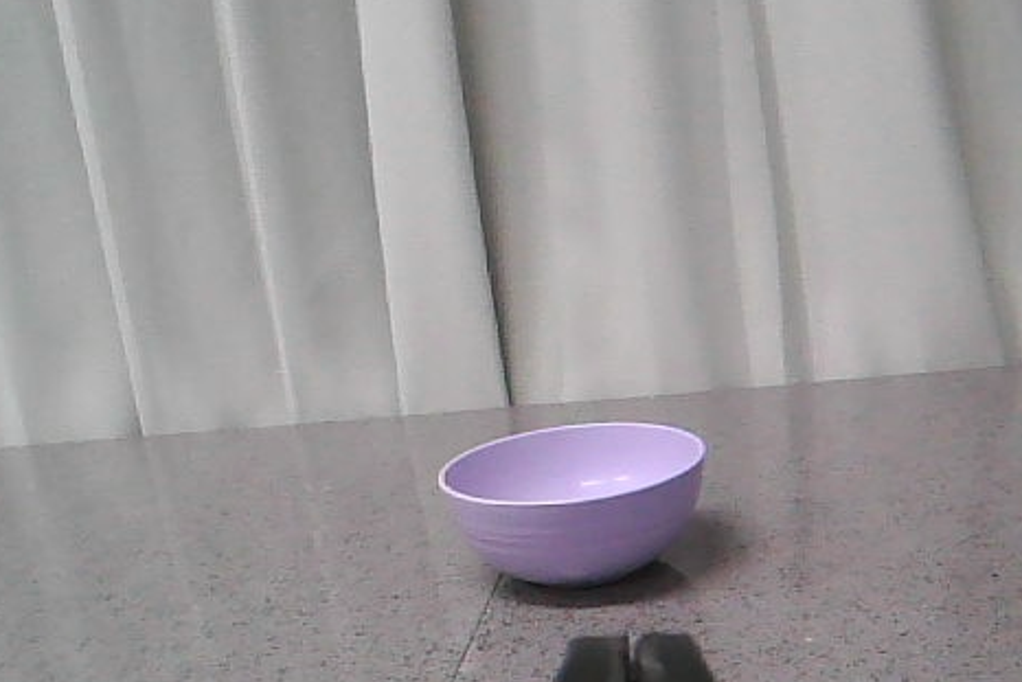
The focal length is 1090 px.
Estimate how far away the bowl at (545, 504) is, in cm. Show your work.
Actual size ≈ 11.3 cm
Opposite edges: (452, 504), (694, 504)
Size in pixels = 694 − 452 = 242 px
Distance = focal length × actual size ÷ size in pixels = 1090 × 11.3 ÷ 242 = 50.9 cm
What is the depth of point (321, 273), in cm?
91.4
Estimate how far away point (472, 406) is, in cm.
93.0
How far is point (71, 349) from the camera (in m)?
0.950
